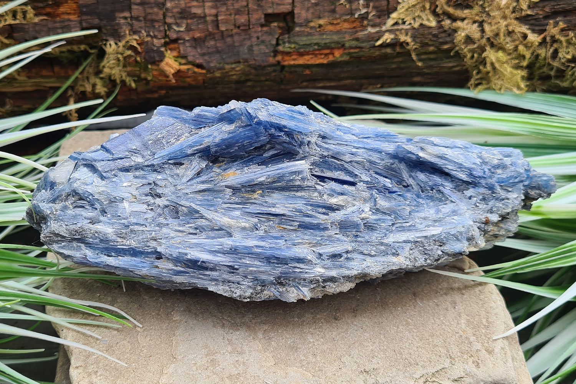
Question: The blue kyanite specimen closer than 10 cm to the lens?
Answer: No

Question: What's the depth of pixel x=494, y=307 in this frame in centimeters?
Answer: Approx. 26.2 cm

Question: distance camera pixel x=568, y=36
Use centimeters.
Answer: Approx. 31.5 cm

Question: Are the camera and pixel x=155, y=44 separated by more than 20 cm?
Answer: Yes

Question: distance camera pixel x=10, y=82
Use centimeters.
Answer: Approx. 31.9 cm

Question: If you measured straight from the blue kyanite specimen located at x=277, y=199 to pixel x=155, y=44 with a ruler, what would you get in centimeters?
Answer: Approx. 11.4 cm

